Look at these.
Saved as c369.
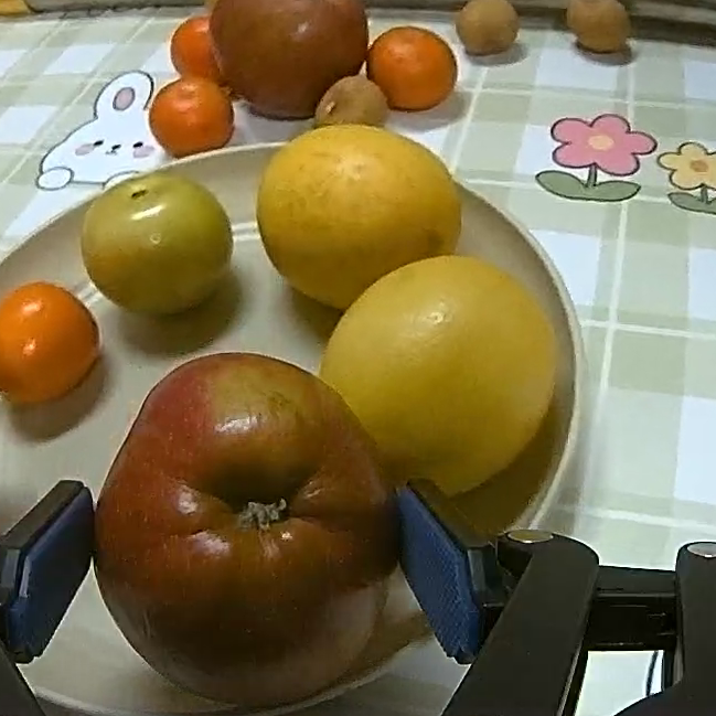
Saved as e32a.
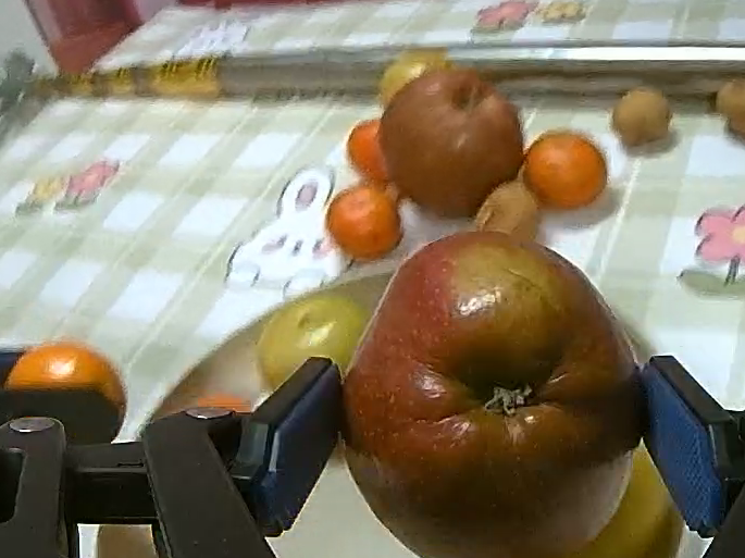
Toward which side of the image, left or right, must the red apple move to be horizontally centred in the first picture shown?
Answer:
Right.
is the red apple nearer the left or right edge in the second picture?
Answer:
Right.
